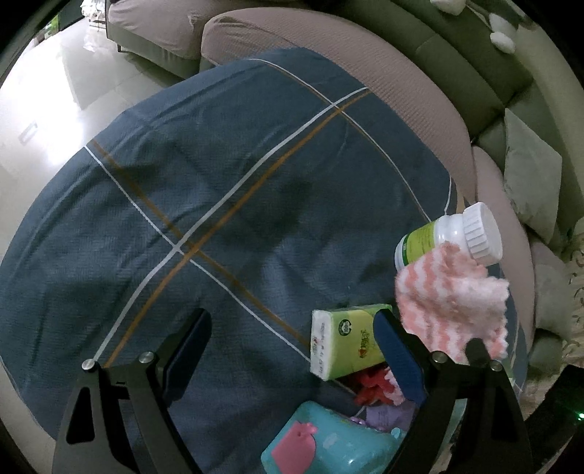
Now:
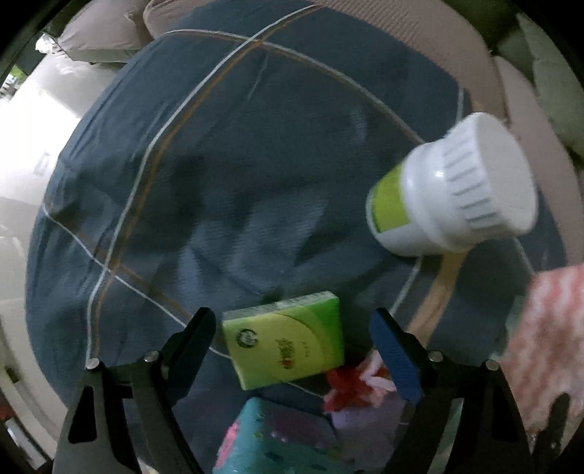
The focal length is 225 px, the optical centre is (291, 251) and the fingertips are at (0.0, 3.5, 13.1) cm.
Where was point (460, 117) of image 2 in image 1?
[449, 202]
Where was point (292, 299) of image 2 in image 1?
[362, 306]
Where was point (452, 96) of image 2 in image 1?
[446, 186]
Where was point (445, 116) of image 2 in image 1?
[441, 200]
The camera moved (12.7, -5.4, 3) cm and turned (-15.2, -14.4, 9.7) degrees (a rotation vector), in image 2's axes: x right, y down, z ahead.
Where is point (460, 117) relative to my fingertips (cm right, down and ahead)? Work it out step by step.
Match in image 1: (449, 202)
Lens distortion: too large to triangulate
Estimated depth ~ 13.9 cm
Right of the camera ~ 16.2 cm
Down from the camera ~ -12.8 cm
From the fingertips = (right, down, depth) - fingertips = (16.2, -12.8, 13.9) - (0.0, 3.5, 13.1) = (16.2, -16.3, 0.8) cm
Between the fingers? no
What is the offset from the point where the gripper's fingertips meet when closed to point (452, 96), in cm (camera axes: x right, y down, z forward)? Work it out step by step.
Match in image 1: (446, 186)
Lens distortion: too large to triangulate
Estimated depth ~ 14.1 cm
Right of the camera ~ 16.5 cm
Down from the camera ~ -15.8 cm
From the fingertips = (right, down, depth) - fingertips = (16.5, -15.8, 14.1) - (0.0, 3.5, 13.1) = (16.5, -19.3, 1.0) cm
Between the fingers? no
